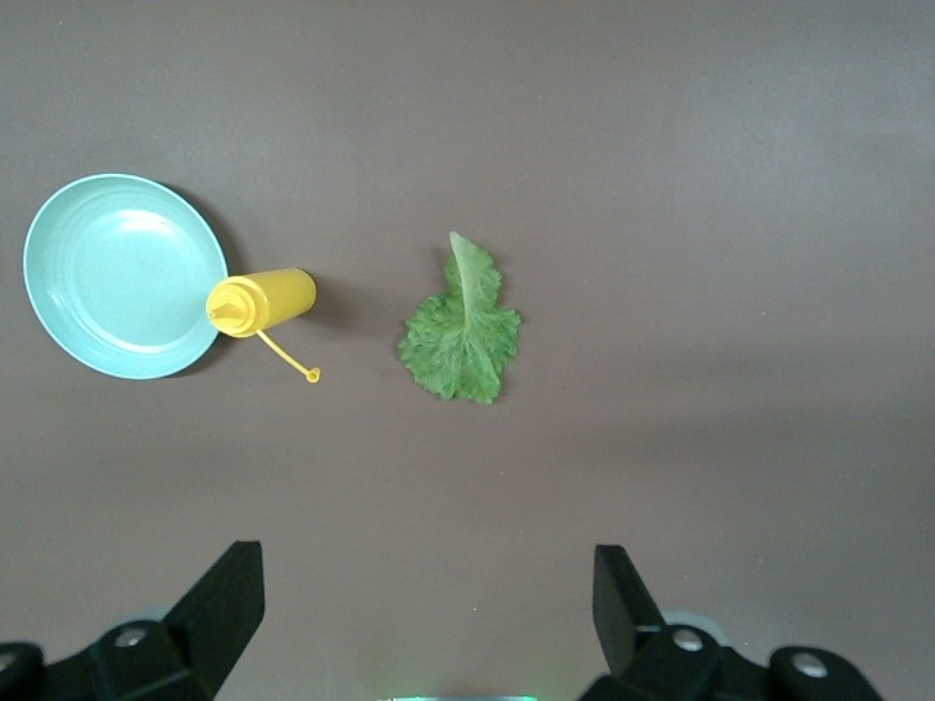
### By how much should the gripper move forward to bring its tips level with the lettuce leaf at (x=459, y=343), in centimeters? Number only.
40.6

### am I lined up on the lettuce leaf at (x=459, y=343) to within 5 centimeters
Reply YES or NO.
YES

